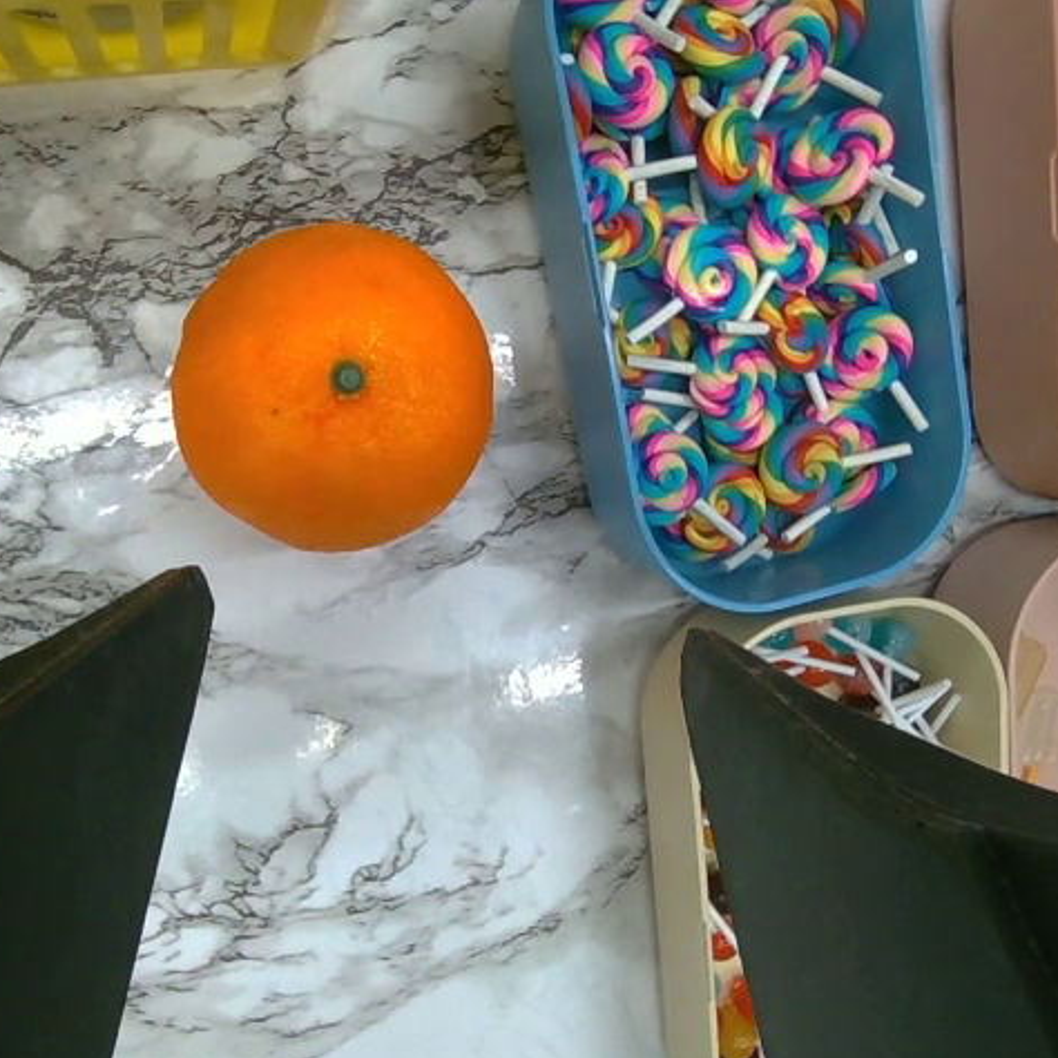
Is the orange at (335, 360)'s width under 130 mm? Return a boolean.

true

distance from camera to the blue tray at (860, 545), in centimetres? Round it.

The blue tray at (860, 545) sits about 26 cm away.

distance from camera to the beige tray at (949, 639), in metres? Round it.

Somewhere near 0.26 m.

